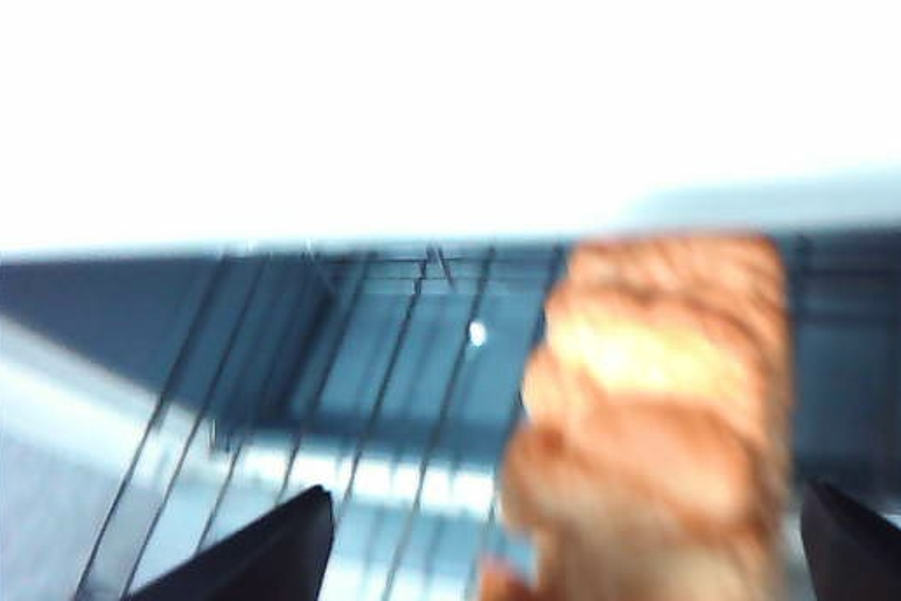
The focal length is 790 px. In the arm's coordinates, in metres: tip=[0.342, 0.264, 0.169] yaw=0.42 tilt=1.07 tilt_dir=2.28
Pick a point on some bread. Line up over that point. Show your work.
Bread: at (648, 479)
Where the gripper would land: (619, 546)
Gap right in the picture ≈ 0.006 m
Gap up in the picture ≈ 0.011 m
Picture right, in the arm's axes = (cos(yaw), sin(yaw)) = (cos(0.42), sin(0.42)) = (0.913, 0.408)
Picture up, in the arm's axes = (-sin(yaw), cos(yaw)) = (-0.408, 0.913)
Move = gap right × picture right + gap up × picture up = 0.006 × (0.913, 0.408) + 0.011 × (-0.408, 0.913) = (0.001, 0.012) m
Goal = tip + move = (0.342, 0.264) + (0.001, 0.012) = (0.343, 0.276) m
Length of the move = √(0.001² + 0.012²) = 0.012 m
Lined up to begin with (within 0.02 m)? 0.012 < 0.02, so yes
